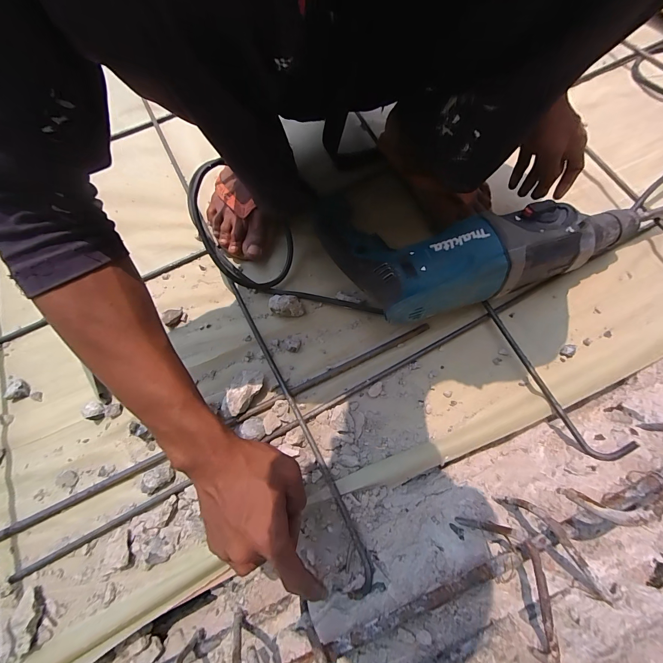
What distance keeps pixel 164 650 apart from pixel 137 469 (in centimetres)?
18.1

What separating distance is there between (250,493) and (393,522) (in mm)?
168

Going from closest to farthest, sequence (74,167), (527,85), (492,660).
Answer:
(74,167)
(492,660)
(527,85)

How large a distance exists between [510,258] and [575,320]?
6.03 inches

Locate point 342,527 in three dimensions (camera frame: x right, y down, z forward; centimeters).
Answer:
(1.2, 21.0, 34.0)

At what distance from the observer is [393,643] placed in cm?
25.0

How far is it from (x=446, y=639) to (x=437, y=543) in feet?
0.207

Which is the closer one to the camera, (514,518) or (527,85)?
(527,85)

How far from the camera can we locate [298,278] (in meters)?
0.436

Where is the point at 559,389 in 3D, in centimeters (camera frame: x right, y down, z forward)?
(26.7, 6.8, 37.0)

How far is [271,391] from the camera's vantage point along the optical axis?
0.383m

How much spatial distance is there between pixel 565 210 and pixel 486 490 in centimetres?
32.5

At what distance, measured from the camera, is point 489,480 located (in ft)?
1.093

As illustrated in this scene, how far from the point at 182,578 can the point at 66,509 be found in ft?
0.479

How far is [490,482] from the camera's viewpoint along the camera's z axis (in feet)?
1.086

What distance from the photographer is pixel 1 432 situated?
0.360 meters

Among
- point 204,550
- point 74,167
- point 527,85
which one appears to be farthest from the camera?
point 204,550

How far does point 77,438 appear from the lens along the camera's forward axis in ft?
1.183

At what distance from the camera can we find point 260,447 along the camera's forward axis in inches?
10.47

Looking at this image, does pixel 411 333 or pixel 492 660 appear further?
pixel 411 333

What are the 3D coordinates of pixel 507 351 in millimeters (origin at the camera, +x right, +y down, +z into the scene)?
(217, 25, 390)

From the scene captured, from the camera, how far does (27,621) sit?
0.291 meters

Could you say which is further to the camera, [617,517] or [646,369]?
[646,369]
